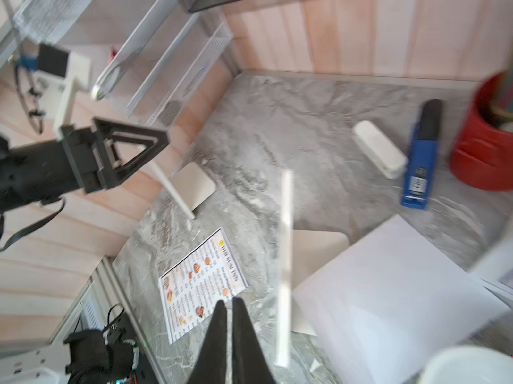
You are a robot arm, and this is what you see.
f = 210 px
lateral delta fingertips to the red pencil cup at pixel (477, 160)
Looks like 31.2 cm right.

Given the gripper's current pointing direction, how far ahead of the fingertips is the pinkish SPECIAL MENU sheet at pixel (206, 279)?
Around 27.7 cm forward.

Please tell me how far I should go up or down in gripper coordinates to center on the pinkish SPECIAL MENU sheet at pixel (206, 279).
Move 28.7 cm down.

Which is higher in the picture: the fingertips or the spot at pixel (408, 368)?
In the picture, the fingertips appear higher than the spot at pixel (408, 368).

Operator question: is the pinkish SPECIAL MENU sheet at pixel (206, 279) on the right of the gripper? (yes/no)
No.

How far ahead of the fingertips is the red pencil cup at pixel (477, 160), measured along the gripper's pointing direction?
20.0 cm forward.

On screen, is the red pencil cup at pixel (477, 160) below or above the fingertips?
In the photo, the red pencil cup at pixel (477, 160) is above the fingertips.

